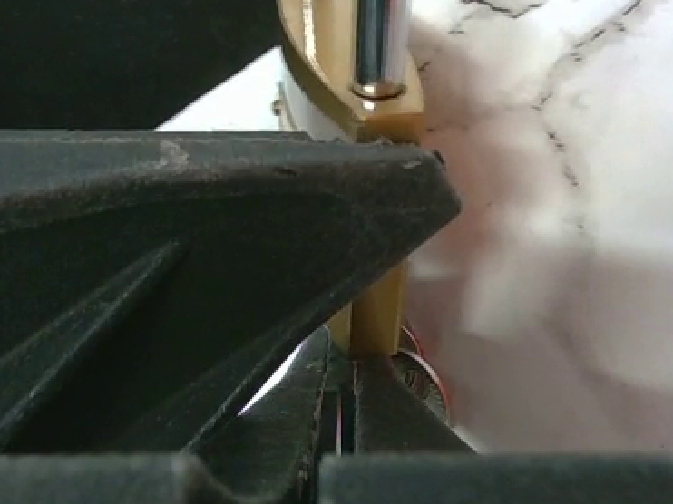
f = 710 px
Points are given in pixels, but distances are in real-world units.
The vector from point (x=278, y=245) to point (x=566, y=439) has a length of 6.8 centimeters.
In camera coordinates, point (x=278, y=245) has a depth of 8.4 centimeters.
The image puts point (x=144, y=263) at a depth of 7.8 centimeters.
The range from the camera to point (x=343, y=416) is 9.5 centimeters.
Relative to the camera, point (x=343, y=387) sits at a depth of 10.6 centimeters.
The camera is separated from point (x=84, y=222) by 7.1 centimeters.
